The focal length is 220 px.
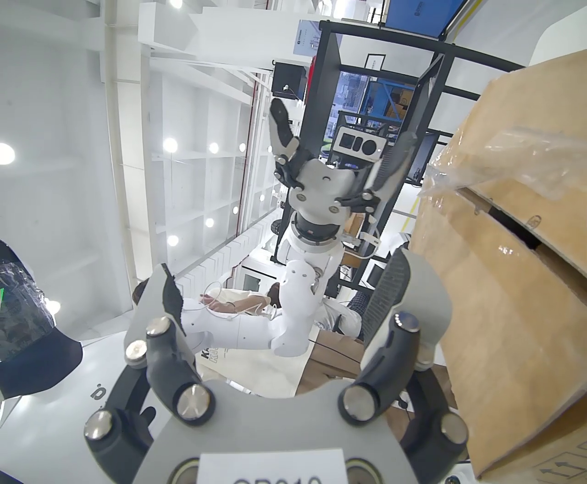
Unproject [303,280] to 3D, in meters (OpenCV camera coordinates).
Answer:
(0.028, 0.068, 0.380)

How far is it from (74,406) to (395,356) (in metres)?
0.437

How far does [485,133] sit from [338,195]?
18.7 cm

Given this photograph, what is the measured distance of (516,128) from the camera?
18.0 cm

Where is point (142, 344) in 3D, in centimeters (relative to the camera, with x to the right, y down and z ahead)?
(-5.0, 3.6, 7.6)

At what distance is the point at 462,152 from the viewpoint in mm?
263

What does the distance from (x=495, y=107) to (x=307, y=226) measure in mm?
254

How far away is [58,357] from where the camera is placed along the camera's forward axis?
344 mm

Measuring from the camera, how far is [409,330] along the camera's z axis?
2.76 inches

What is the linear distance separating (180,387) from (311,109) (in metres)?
0.754

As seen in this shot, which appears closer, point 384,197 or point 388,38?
point 384,197

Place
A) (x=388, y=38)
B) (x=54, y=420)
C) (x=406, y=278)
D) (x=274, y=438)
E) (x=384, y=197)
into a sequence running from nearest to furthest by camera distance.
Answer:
(x=274, y=438), (x=406, y=278), (x=384, y=197), (x=54, y=420), (x=388, y=38)

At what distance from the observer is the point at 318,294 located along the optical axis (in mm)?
406

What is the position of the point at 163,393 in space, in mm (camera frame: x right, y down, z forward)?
(-34, 42, 60)

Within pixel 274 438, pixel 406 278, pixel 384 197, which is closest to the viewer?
pixel 274 438

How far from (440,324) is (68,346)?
54.7 centimetres

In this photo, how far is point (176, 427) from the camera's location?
55 millimetres

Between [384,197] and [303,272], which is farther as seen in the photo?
[303,272]

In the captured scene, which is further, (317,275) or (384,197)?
(317,275)

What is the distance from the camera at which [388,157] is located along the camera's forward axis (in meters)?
0.191

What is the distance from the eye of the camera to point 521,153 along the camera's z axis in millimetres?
166

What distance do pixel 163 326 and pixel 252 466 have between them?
0.168 ft

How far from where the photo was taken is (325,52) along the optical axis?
59.4 centimetres
